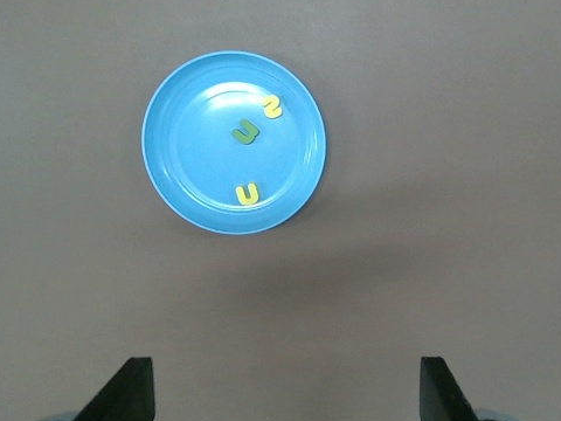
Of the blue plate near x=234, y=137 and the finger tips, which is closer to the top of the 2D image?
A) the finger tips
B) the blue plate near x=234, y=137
B
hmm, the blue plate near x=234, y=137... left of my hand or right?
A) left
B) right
A
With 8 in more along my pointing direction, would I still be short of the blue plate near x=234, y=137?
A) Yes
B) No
A
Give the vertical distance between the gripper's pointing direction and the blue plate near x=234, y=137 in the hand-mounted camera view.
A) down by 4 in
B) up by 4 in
B
